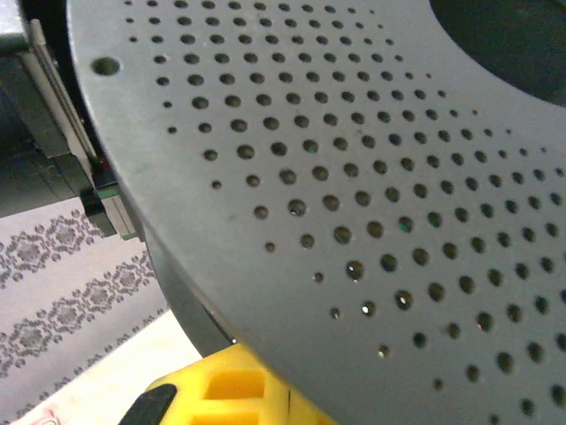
Input: Check whether the point at (x=42, y=215) lies at a greater depth than the point at (x=14, y=120). Write 1 for yes and 0 for no.
Output: 1
Input: Of the two, the point at (x=124, y=398) and the point at (x=81, y=236), which one is farther back? Answer in a sentence.
Output: I'd go with the point at (x=81, y=236).
Input: depth from camera for the point at (x=87, y=196)
[millimetres] Tell me briefly.
Output: Looks like 118 mm.
Input: From this vantage point, how far off is the point at (x=202, y=385), in millimetres? Tell me briefly.
Output: Roughly 65 mm.
Input: For this image, determine the depth of the point at (x=123, y=400). [millimetres] Tell me briefly.
Output: 495 mm.
Input: What's the straight distance from the point at (x=87, y=196) over to the point at (x=123, y=400), in millimetres? Tell me briefly.
Output: roughly 492 mm
